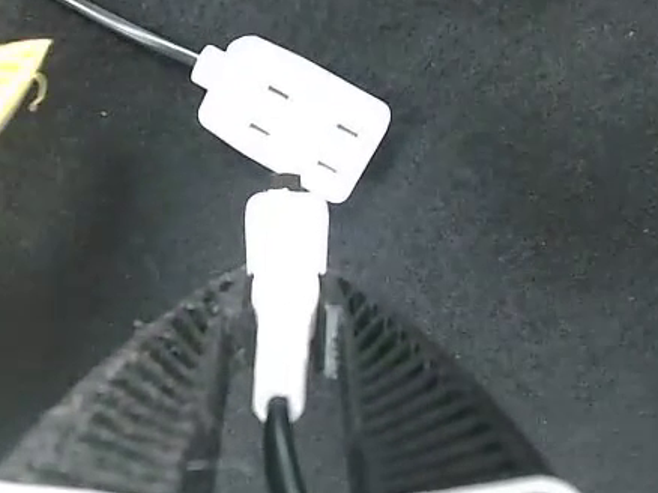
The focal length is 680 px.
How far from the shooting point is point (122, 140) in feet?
0.679

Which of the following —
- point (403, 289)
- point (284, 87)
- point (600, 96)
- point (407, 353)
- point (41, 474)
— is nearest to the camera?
point (41, 474)

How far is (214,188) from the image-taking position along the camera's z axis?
0.213m

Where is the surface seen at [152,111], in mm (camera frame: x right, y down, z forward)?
(-53, -41, 203)

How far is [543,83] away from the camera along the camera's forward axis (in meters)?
0.200

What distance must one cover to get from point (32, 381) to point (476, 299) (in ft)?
0.507

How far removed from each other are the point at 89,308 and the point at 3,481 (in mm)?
154

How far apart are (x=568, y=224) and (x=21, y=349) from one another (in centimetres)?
18.6

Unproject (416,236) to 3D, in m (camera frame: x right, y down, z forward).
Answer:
(0.028, -0.003, 0.218)

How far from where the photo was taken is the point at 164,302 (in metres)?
0.228

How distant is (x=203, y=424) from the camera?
9.5 cm

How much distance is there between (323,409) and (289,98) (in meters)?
0.113

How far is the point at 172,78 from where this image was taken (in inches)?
7.85

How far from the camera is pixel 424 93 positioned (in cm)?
20.1

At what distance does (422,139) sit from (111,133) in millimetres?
95

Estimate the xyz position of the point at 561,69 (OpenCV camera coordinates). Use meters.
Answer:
(0.068, -0.052, 0.198)

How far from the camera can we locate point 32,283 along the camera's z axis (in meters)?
0.226

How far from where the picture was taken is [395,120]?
0.669 feet

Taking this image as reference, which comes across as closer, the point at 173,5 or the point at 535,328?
the point at 173,5

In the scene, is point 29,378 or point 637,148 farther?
point 29,378

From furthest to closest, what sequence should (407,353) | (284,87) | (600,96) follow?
(600,96) > (284,87) > (407,353)

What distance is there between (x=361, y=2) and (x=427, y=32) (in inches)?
0.83

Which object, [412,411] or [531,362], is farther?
[531,362]
